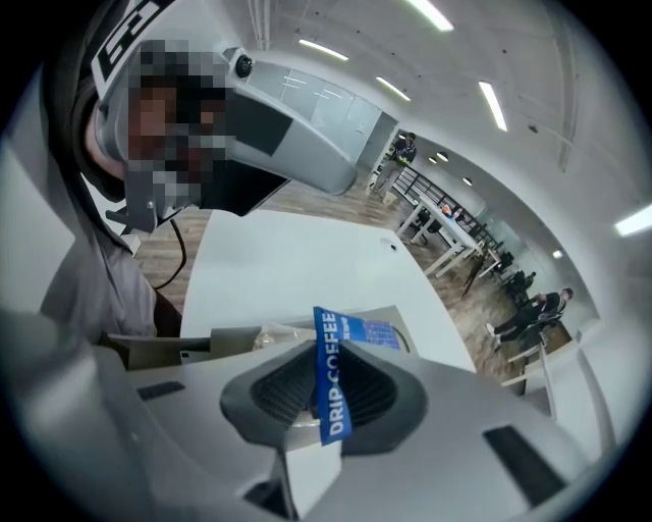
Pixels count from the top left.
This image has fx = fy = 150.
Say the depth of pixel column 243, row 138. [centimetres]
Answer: 7.3 cm
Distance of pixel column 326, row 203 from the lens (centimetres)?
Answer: 222.8 cm
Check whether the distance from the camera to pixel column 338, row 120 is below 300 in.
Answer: yes
